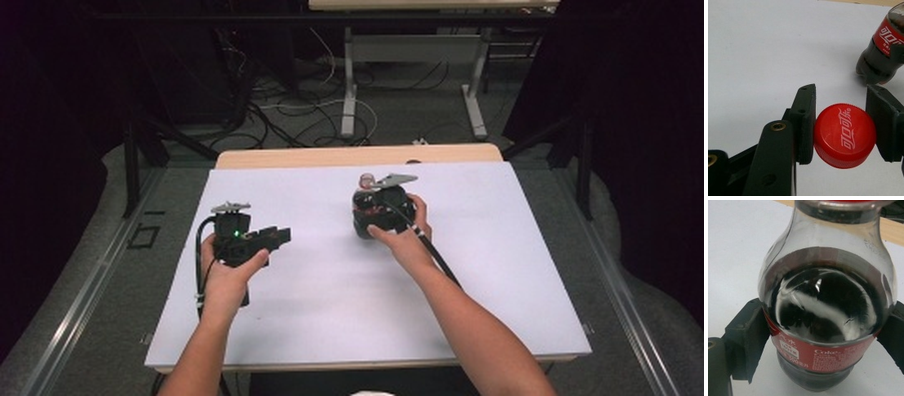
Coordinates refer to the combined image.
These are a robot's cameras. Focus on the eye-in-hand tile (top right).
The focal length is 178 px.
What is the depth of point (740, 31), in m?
0.261
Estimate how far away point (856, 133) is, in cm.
8.8
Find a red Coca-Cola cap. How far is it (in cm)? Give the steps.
Location: (844, 136)
Endpoints: (845, 103), (845, 168)
Apparent span = 168 - 103 = 65 px
Actual span ~ 3.3 cm
Depth = focal length * actual span / apparent span = 178 * 3.3 / 65 = 9.0 cm
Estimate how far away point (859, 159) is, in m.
0.083
